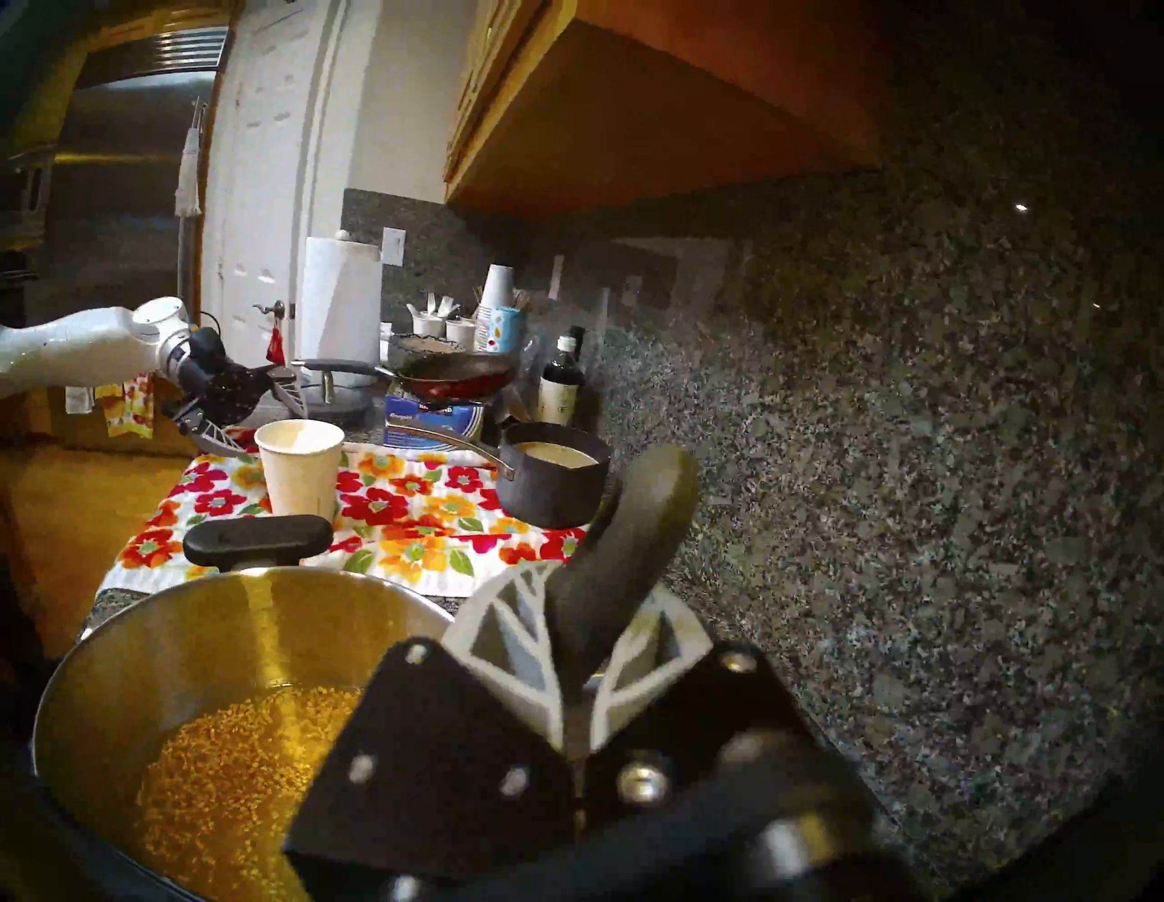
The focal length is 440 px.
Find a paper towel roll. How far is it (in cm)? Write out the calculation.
Position in the image: (341, 270)
Edges: (300, 299), (380, 301)
Apparent span = sqrt((380 - 300)^2 + (301 - 299)^2) = 80 px
Actual span: about 15.6 cm
Depth = focal length * actual span / apparent span = 440 * 15.6 / 80 = 85.8 cm
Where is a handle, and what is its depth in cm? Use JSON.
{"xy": [438, 433], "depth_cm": 55.1}
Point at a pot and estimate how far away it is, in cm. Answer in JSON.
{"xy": [551, 496], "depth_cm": 53.7}
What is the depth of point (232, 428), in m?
0.589
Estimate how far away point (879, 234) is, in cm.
32.5
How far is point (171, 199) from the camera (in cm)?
152.7
